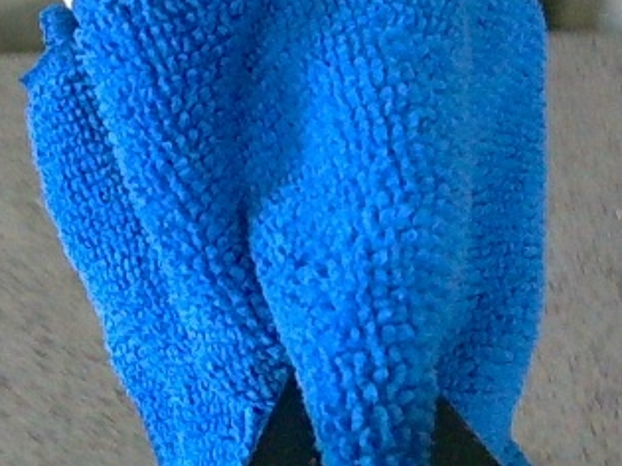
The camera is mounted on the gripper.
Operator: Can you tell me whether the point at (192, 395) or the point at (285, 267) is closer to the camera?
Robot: point at (285, 267)
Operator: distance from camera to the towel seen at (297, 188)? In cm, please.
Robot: 8.7
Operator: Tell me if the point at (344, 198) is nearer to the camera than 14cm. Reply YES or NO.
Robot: YES
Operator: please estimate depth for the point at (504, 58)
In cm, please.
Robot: 12.1
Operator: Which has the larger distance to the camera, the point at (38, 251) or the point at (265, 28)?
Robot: point at (38, 251)
